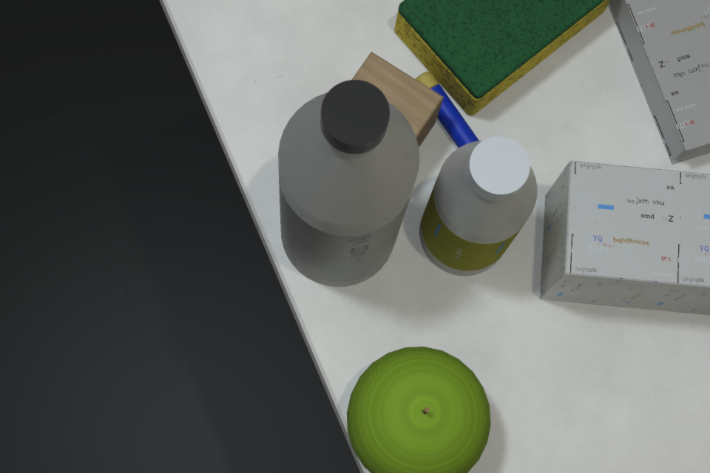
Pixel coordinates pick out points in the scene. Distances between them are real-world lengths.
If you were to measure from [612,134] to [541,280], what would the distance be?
10.4cm

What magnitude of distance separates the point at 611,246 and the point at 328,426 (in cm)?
93.4

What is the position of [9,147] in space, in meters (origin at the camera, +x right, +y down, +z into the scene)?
(-0.443, -0.114, 1.650)

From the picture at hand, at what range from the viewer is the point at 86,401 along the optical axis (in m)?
1.578

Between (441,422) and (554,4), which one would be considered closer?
(441,422)

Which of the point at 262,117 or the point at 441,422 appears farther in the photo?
the point at 262,117

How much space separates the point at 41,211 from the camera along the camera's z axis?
1632 millimetres

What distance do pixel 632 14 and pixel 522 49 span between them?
0.075m

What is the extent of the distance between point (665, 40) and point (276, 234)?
0.261 metres

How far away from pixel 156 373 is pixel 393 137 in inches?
41.45

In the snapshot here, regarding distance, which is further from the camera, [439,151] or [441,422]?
[439,151]

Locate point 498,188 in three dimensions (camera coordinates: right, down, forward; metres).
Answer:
(0.071, -0.024, 0.631)

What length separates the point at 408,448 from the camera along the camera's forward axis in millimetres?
669

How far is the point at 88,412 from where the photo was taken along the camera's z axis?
1575 millimetres

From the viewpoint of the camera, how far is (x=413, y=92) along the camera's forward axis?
735 millimetres

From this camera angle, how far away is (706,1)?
0.780m

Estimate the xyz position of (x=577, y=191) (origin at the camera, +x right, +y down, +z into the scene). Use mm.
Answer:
(122, -25, 702)

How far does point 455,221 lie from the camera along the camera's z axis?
2.190ft

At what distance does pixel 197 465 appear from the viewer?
5.136 ft

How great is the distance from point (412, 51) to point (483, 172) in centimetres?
18.0

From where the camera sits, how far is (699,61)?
0.771 metres
